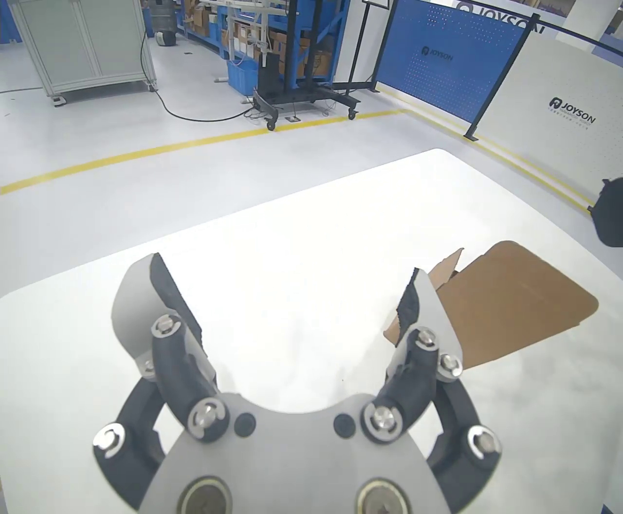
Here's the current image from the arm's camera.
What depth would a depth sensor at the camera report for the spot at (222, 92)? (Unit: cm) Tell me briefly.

243.6 centimetres, roughly.

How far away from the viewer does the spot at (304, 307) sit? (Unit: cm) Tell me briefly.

The spot at (304, 307) sits about 28.9 centimetres away.

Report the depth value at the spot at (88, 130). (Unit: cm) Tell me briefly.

The camera is 165.9 centimetres from the spot at (88, 130).

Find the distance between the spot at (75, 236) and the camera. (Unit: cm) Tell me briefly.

Approximately 103.9 centimetres.

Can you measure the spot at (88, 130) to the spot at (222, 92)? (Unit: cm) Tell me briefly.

That's roughly 137.7 centimetres.

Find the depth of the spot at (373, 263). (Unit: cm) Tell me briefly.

It's about 35.9 centimetres away.

